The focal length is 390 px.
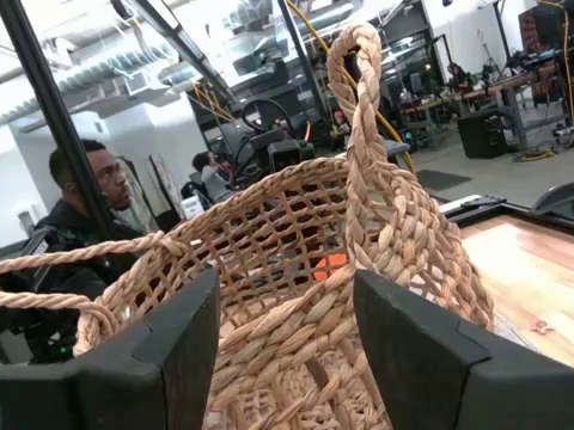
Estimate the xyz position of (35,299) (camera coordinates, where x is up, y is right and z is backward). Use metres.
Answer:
(-0.060, -0.178, -0.258)

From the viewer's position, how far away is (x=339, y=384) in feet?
0.606

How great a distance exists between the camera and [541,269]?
1.708 ft

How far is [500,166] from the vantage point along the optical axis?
4.267 metres

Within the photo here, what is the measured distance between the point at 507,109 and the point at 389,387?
5336 mm

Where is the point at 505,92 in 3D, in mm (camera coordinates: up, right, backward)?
(1411, 2499, -4650)

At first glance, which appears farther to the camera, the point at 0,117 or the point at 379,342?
the point at 0,117

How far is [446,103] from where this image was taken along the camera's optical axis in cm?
541.4

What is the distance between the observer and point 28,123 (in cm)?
493.1

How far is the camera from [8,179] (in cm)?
492.5

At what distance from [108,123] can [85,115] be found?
0.315 m

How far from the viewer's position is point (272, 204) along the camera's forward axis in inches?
17.28

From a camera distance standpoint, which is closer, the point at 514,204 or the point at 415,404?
the point at 415,404

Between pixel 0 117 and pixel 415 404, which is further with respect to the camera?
pixel 0 117

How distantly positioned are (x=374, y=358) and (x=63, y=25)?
4953mm

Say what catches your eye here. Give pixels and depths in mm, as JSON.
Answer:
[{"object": "table", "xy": [551, 287], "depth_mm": 476}]

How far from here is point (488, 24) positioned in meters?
4.810

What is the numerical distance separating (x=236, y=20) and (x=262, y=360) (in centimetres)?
559.2
